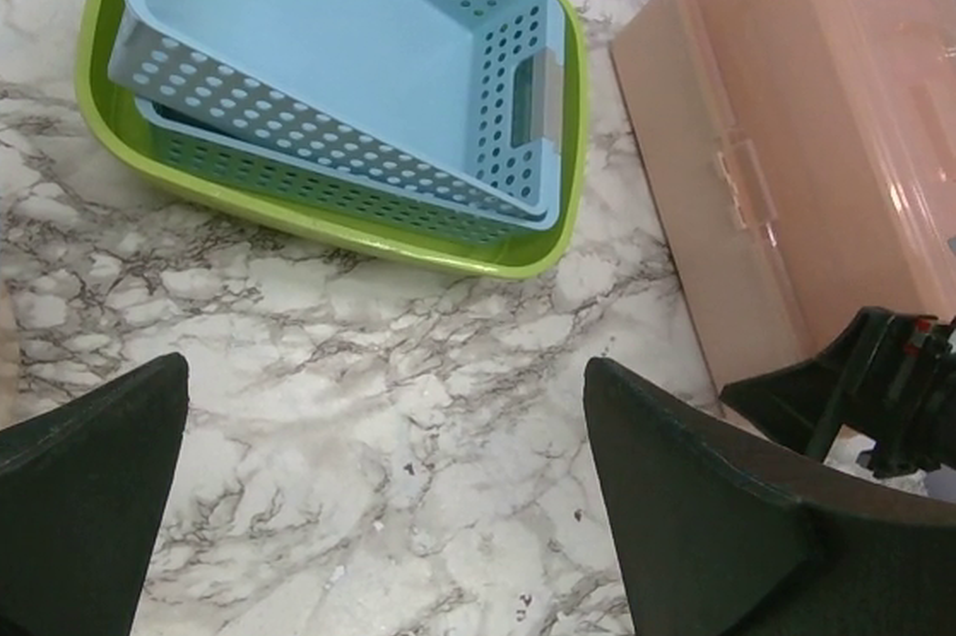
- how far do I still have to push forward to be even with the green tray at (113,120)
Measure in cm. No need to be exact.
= 26
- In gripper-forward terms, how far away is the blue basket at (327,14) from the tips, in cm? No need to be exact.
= 38
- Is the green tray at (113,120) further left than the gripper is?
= yep
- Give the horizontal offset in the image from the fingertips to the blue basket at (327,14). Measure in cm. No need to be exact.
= 6 to the left
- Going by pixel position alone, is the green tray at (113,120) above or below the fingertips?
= above
